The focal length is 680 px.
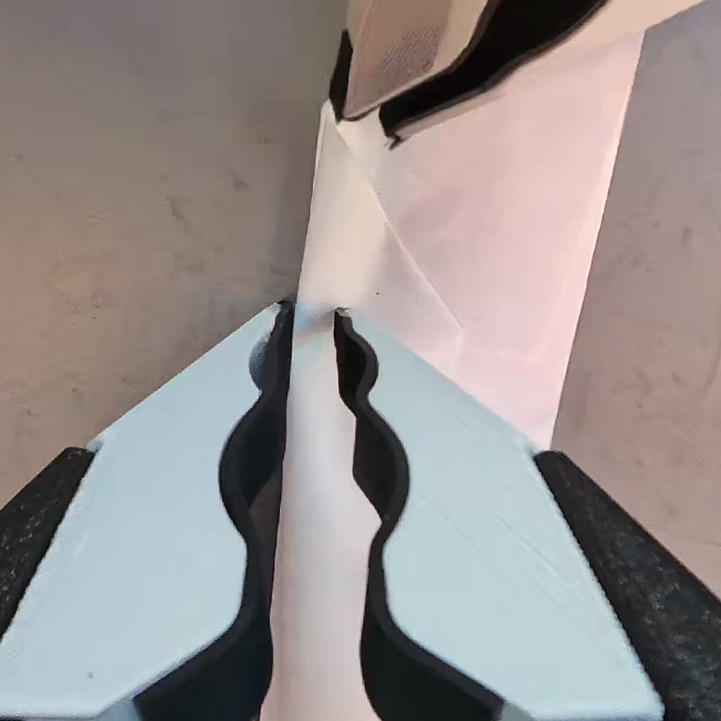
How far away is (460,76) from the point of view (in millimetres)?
118

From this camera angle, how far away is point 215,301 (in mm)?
152

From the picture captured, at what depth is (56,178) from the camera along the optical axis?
0.472 ft

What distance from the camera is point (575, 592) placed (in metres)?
0.076

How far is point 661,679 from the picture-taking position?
67 millimetres

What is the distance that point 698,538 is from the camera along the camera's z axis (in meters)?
0.177

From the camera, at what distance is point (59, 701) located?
61 mm

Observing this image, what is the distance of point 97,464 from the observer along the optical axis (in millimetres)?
91
